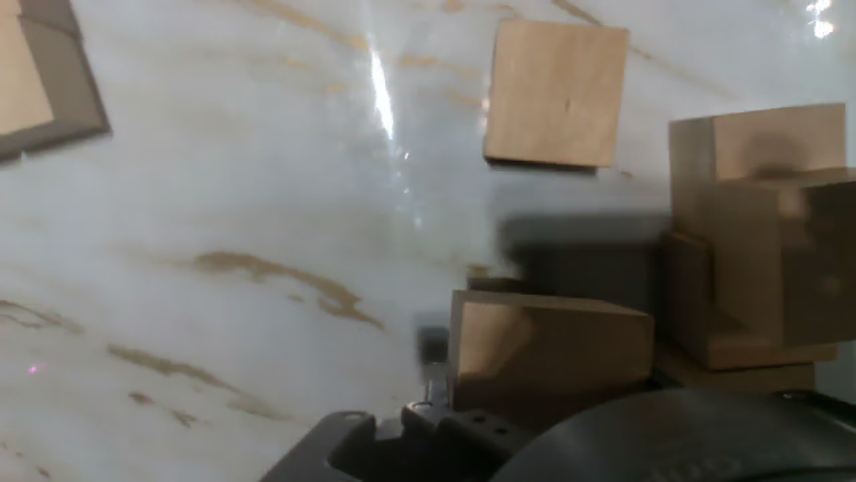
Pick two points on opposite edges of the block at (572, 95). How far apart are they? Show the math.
Actual size ≈ 5.7 cm
Edge pixels: (492, 87), (620, 100)
Size in the image = sqrt((620 - 492)^2 + (100 - 87)^2) = 129 px
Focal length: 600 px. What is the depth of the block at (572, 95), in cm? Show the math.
Depth = focal length * actual size / size in the image = 600 * 5.7 / 129 = 26.5 cm
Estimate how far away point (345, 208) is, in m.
0.333
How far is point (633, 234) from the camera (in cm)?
33.9
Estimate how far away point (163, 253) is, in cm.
33.5
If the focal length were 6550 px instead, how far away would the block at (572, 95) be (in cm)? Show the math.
Depth = focal length * actual size / size in the image = 6550 * 5.7 / 129 = 289.4 cm
